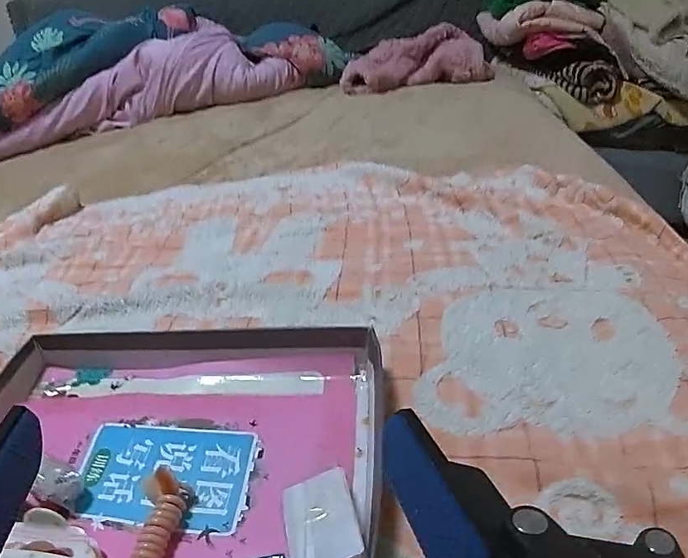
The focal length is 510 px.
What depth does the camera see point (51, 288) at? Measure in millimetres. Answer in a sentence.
That's 540 millimetres.

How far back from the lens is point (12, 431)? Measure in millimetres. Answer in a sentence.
I'd say 94 millimetres.

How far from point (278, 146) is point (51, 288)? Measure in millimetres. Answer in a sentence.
That's roughly 554 millimetres.

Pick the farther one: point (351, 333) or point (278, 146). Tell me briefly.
Point (278, 146), I'd say.

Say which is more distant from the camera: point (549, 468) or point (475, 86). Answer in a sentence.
Point (475, 86) is the farther one.

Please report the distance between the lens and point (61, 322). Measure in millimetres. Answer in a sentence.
That's 469 millimetres.

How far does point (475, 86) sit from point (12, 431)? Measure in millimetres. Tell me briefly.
About 1358 millimetres, straight-line.

